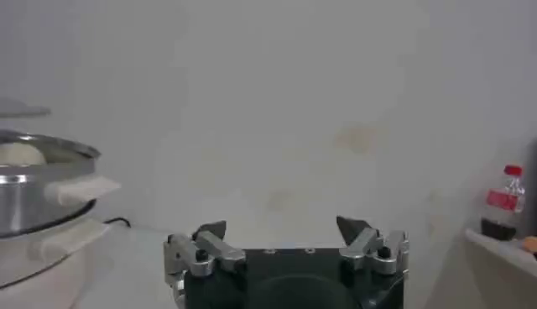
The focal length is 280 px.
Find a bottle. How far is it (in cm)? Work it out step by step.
Position in the image: (506, 197)
Edge pixels: (495, 237), (515, 165)
Apparent span = sqrt((515 - 495)**2 + (237 - 165)**2) = 75 px
Real span ~ 15.8 cm
Distance = focal length * real span / apparent span = 280 * 15.8 / 75 = 59.0 cm
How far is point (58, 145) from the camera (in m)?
0.46
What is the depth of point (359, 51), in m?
0.62
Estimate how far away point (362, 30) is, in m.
0.61
